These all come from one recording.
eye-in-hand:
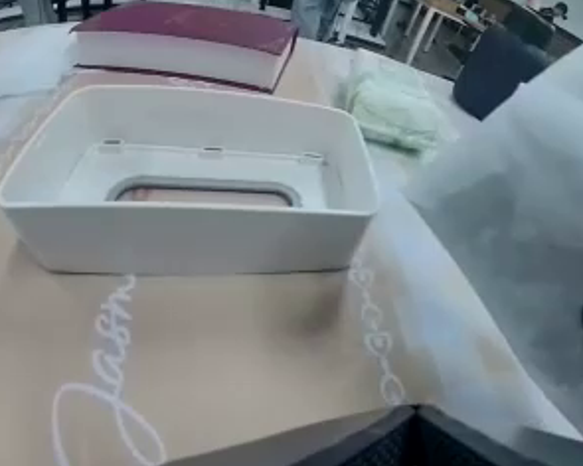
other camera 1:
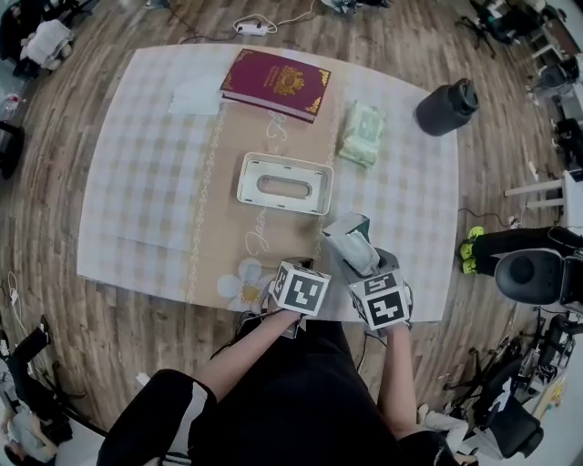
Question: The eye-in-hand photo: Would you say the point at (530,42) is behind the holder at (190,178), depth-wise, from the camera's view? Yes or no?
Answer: yes

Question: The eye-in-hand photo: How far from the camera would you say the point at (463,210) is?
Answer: approx. 9.5 cm

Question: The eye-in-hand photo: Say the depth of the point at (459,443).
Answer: approx. 5.0 cm

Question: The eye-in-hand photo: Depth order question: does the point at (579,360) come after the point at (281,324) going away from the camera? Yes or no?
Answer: no

